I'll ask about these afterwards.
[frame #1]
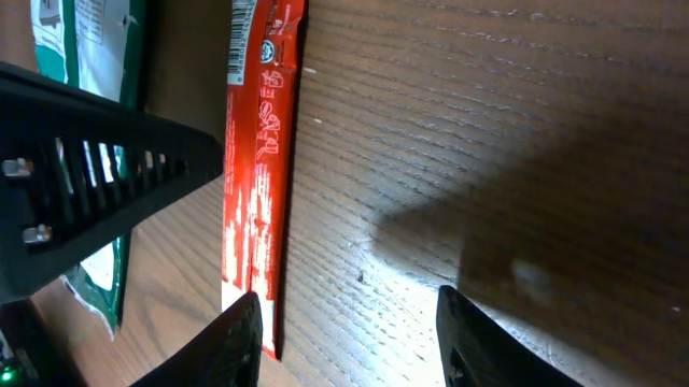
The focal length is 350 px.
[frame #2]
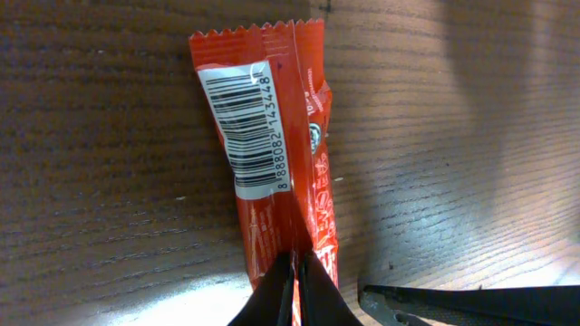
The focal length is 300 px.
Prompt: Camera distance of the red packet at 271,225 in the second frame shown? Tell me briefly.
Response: 0.083 metres from the camera.

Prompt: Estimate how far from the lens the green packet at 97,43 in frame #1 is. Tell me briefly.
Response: Roughly 0.176 metres from the viewpoint.

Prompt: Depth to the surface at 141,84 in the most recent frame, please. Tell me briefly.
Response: Approximately 0.065 metres.

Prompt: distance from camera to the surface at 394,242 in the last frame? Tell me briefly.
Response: It's 0.123 metres away.

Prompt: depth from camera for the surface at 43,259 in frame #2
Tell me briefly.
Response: It's 0.066 metres away.

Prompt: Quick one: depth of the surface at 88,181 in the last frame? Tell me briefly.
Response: Its depth is about 0.066 metres.

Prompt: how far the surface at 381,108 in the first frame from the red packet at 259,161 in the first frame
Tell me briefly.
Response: Approximately 0.050 metres.

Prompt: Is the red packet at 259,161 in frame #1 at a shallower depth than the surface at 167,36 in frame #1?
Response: yes

